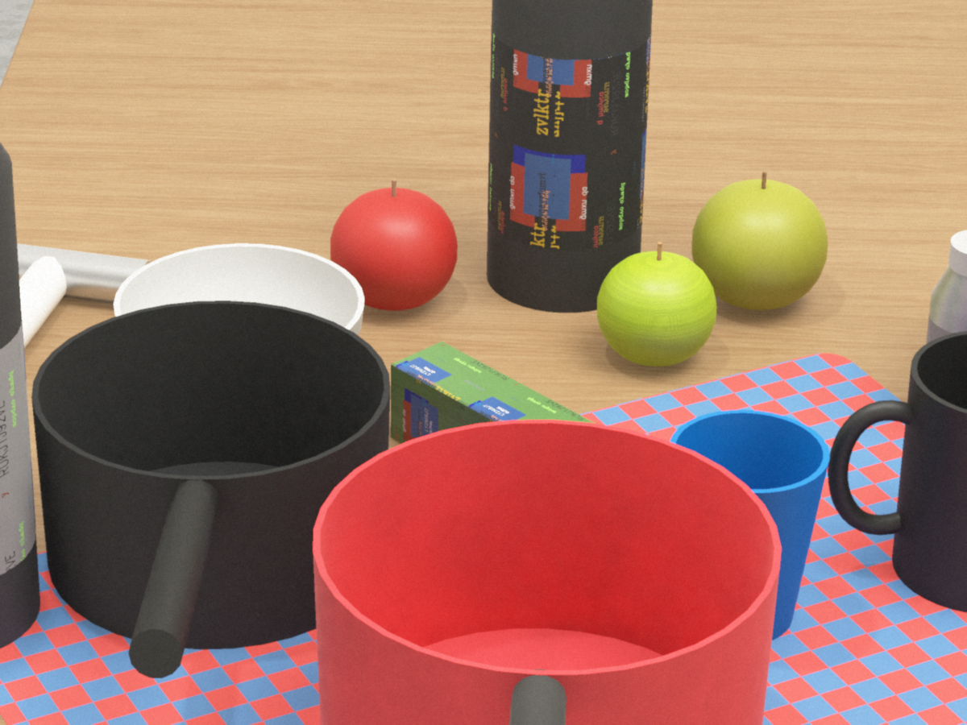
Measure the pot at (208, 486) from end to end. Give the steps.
Real span ≈ 15.1 cm
Edges: (42, 502), (350, 473)
Span in the image = √((350 − 42)² + (502 − 473)²) = 309 px
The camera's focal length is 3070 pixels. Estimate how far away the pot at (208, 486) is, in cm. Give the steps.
Depth = focal length × real span ÷ span in the image = 3070 × 15.1 ÷ 309 = 150.0 cm
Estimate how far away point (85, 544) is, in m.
1.43
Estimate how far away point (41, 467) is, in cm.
144.9
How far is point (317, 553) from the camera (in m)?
1.30
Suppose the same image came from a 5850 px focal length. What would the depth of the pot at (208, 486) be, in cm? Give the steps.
Depth = focal length × real span ÷ span in the image = 5850 × 15.1 ÷ 309 = 285.9 cm
